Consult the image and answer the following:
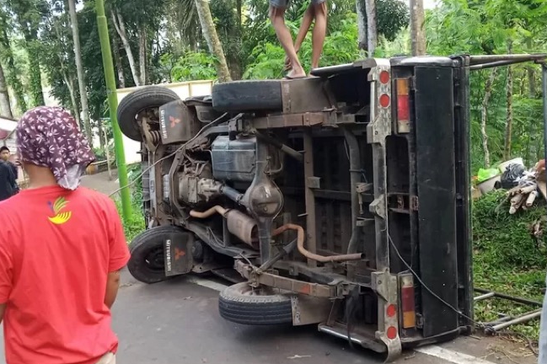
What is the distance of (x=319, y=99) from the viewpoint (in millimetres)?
4890

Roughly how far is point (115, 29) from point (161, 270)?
20.3 m

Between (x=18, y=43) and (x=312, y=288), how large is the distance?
1107 inches

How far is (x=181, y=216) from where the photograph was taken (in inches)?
284

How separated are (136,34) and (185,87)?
1616 cm

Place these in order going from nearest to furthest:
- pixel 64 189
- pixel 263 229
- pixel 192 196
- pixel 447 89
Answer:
1. pixel 64 189
2. pixel 447 89
3. pixel 263 229
4. pixel 192 196

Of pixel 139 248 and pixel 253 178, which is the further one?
pixel 139 248

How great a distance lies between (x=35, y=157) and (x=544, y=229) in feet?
18.6

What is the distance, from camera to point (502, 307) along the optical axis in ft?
17.2

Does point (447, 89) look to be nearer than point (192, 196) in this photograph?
Yes

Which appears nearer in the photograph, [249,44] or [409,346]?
[409,346]

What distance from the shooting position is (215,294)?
21.4 feet

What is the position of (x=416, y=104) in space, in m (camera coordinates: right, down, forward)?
(1.05, -0.57, 4.26)

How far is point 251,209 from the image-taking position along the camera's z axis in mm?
5067

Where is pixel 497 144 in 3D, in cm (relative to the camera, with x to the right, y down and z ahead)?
(463, -78, 1191)

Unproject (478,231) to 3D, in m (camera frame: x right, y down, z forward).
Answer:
(2.51, 0.60, 7.06)

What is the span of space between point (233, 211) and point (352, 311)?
1.92 m

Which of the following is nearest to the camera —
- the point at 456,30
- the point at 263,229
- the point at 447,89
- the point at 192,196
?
the point at 447,89

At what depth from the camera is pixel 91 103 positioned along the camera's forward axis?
27.2 m

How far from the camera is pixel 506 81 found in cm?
1051

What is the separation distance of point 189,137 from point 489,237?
379 centimetres

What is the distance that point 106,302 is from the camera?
2.77 m

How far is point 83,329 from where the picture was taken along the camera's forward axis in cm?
248
